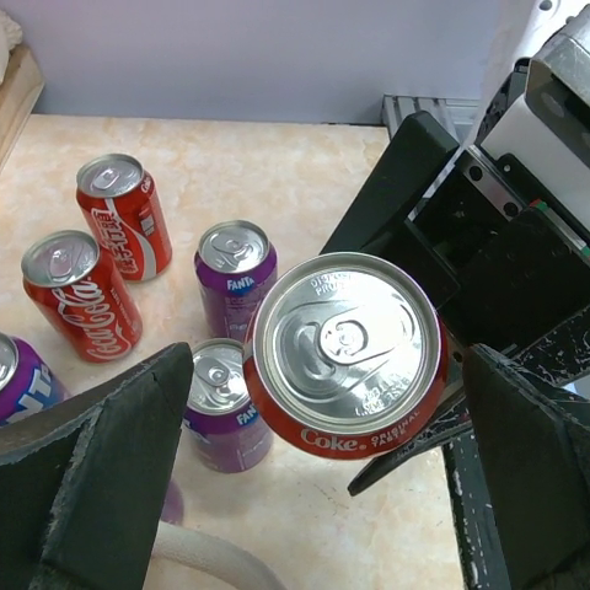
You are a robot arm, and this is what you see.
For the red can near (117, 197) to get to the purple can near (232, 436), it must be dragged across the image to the right.
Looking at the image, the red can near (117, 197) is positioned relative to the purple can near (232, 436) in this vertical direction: up.
